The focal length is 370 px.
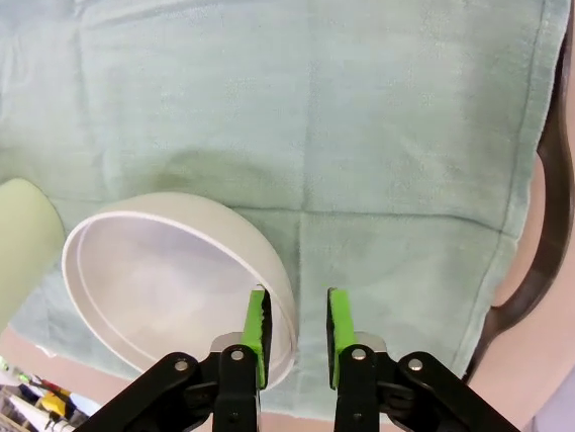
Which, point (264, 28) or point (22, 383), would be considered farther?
point (22, 383)

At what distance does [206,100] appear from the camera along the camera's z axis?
0.151 m

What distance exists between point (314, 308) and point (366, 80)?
12.1cm

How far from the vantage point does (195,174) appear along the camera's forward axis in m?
0.169

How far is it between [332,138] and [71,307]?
24.8 centimetres

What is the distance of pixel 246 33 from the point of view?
133 millimetres

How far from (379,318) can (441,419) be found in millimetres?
117

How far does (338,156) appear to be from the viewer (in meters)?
0.151

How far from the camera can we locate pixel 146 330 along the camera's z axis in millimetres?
181

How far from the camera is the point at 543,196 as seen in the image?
0.136 meters

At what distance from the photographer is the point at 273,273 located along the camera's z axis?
131 millimetres

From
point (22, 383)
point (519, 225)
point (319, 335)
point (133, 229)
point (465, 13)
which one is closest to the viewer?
point (465, 13)

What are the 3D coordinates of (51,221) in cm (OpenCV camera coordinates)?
(-14.8, 0.3, 19.8)

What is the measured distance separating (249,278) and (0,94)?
189mm

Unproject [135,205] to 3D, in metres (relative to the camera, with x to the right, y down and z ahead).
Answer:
(-0.056, -0.004, 0.128)

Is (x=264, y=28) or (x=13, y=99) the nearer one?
(x=264, y=28)

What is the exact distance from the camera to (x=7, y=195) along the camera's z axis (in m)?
0.178

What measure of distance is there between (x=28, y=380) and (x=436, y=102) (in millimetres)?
970

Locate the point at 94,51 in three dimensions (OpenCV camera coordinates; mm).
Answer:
(-92, -78, 146)

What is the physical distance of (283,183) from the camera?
16.2 cm

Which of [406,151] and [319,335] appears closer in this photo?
[406,151]

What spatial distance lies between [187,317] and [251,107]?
11.0cm

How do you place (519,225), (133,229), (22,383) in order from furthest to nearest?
(22,383) > (133,229) > (519,225)
